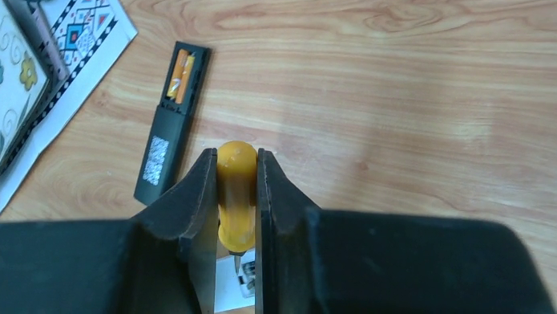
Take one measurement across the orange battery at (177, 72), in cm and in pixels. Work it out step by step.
Actual size ≈ 4.4 cm
Edges: (170, 98), (184, 50)
Size in pixels = √((184 − 170)² + (98 − 50)²) = 50 px
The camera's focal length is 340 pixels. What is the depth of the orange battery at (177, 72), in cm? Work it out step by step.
Distance from the camera = focal length × actual size ÷ size in pixels = 340 × 4.4 ÷ 50 = 29.9 cm
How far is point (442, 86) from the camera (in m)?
0.208
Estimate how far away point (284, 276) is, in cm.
5.1
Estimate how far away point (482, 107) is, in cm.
19.7
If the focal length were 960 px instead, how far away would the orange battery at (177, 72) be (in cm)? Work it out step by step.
Distance from the camera = focal length × actual size ÷ size in pixels = 960 × 4.4 ÷ 50 = 84.5 cm
